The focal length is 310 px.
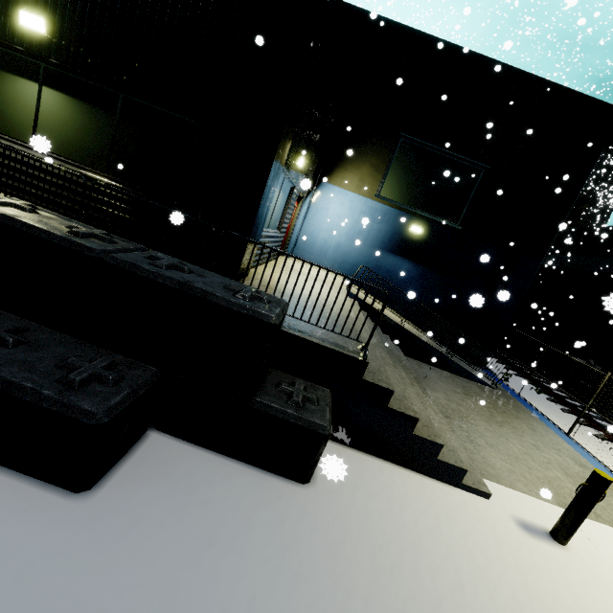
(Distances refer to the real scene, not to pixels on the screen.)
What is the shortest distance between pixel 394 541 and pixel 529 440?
6.44 meters

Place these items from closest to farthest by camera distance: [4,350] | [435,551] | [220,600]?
[220,600] < [4,350] < [435,551]

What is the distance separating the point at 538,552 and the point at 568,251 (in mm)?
30895

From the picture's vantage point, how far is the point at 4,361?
2670 mm

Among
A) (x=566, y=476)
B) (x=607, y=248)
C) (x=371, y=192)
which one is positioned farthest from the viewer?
(x=607, y=248)

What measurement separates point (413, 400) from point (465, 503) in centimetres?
167

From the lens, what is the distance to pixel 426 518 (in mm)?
3797

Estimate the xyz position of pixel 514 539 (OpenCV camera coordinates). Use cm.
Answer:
(273, 306, 402)

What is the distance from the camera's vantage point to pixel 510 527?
4223mm

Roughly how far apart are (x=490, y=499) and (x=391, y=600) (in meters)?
2.81

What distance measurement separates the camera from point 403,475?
14.5ft

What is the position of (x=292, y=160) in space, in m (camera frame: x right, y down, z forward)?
(-0.35, -3.70, 7.76)

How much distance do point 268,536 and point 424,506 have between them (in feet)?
7.34

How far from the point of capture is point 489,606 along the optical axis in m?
3.01

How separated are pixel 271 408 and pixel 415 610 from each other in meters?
2.19

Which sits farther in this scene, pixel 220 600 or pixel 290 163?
pixel 290 163

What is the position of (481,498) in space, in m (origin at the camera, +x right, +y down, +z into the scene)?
(2.62, 2.87, 4.59)

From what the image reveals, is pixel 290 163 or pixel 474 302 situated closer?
pixel 474 302

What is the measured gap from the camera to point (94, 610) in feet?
6.59

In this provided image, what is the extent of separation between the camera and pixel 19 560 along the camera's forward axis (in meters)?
2.10

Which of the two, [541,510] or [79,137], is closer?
[541,510]

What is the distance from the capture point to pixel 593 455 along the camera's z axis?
815 centimetres

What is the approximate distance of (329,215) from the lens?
1348 centimetres
